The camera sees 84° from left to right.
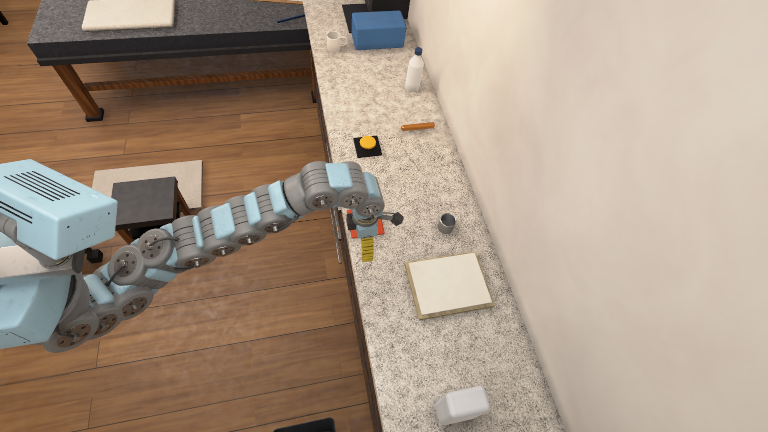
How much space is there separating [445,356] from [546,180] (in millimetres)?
657

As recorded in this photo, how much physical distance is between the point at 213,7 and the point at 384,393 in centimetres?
257.3

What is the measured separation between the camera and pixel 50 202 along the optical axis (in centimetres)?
61.6

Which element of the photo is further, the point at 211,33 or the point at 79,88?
the point at 79,88

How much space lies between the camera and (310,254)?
8.469 ft

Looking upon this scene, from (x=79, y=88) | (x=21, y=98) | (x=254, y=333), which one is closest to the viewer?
(x=254, y=333)

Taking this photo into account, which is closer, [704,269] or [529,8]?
[704,269]

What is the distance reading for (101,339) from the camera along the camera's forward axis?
2224 mm

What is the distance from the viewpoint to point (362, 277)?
1557 millimetres

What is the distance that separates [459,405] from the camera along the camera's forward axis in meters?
1.18

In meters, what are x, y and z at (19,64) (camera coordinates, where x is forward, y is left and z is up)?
(3.213, 2.733, 1.136)

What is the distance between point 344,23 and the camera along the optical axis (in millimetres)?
2343

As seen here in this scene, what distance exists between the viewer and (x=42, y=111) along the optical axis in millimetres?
2993

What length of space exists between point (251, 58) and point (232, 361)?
239.5 cm

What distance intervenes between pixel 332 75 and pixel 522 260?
128.9 centimetres

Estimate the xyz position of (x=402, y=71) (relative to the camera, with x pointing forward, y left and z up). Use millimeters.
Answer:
(2173, -94, 733)

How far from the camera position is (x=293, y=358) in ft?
7.39

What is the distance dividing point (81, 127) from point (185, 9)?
1.11 m

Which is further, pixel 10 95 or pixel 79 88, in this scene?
pixel 10 95

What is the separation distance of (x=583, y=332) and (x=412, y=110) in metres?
1.25

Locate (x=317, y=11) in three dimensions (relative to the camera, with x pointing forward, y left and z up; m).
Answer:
(2.381, 0.369, 1.136)

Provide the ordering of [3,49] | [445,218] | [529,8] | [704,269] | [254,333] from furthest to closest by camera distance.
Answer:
[3,49] > [254,333] > [445,218] > [529,8] > [704,269]

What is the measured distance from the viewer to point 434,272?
5.119ft
